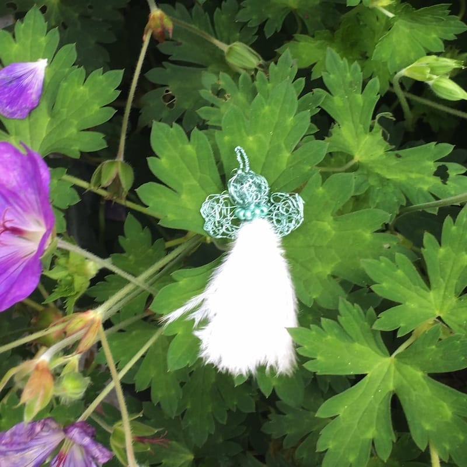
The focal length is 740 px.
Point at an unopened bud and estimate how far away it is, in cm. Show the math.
Pixel: (113, 177)
Edge pixels: (92, 174), (133, 180)
Size in the image = sqrt((133 - 92)^2 + (180 - 174)^2) = 41 px
True size ≈ 1.5 cm
Depth = focal length * true size / size in the image = 740 * 1.5 / 41 = 27.1 cm
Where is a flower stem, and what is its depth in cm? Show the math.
Pixel: (131, 97)
Edge pixels: (117, 160), (146, 34)
Size in the image = sqrt((146 - 117)^2 + (160 - 34)^2) = 129 px
True size ≈ 4.6 cm
Depth = focal length * true size / size in the image = 740 * 4.6 / 129 = 26.4 cm
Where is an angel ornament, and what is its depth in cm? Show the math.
Pixel: (248, 277)
Edge pixels: (243, 149), (243, 373)
Size in the image = 373 - 149 = 224 px
True size ≈ 6.9 cm
Depth = focal length * true size / size in the image = 740 * 6.9 / 224 = 22.8 cm
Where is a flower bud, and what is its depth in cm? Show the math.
Pixel: (37, 390)
Edge pixels: (28, 421), (46, 361)
Size in the image = sqrt((46 - 28)^2 + (421 - 361)^2) = 63 px
True size ≈ 1.8 cm
Depth = focal length * true size / size in the image = 740 * 1.8 / 63 = 21.1 cm
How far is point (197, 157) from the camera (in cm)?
24.3
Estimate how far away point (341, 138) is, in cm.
26.7
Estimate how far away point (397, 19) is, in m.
0.281
